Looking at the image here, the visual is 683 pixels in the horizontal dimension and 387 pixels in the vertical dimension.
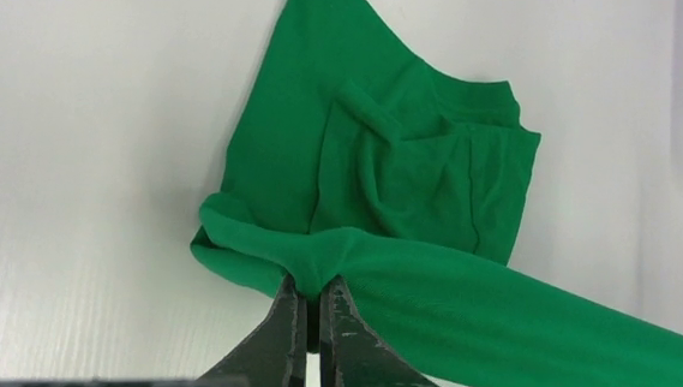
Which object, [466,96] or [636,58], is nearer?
[466,96]

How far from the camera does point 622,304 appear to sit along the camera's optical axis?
506 mm

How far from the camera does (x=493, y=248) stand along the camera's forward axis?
410mm

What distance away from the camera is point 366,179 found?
359 mm

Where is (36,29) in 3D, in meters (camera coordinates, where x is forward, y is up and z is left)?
(0.279, 0.089, 0.165)

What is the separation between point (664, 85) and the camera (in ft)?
1.953

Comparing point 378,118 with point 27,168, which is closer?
point 27,168

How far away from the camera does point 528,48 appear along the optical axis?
1.589ft

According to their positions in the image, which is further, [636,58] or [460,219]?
[636,58]

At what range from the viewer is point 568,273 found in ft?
1.548

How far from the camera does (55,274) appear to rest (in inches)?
10.47

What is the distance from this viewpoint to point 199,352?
29.8cm

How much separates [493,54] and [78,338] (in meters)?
0.386

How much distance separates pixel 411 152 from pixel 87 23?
224mm

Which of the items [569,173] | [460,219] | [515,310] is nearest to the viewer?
[515,310]

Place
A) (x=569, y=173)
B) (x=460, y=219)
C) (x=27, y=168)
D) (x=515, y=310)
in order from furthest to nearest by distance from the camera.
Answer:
(x=569, y=173) → (x=460, y=219) → (x=27, y=168) → (x=515, y=310)

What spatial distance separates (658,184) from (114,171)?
1.777 feet

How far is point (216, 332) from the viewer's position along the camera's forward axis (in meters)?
0.304

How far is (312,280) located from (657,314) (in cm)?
52.8

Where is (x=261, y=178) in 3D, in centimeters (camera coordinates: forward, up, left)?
(32.8, 0.9, 5.1)

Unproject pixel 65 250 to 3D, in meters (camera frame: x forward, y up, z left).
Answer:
(0.270, -0.030, 0.147)

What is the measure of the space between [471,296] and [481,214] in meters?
0.237

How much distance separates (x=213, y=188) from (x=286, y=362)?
24.4 centimetres
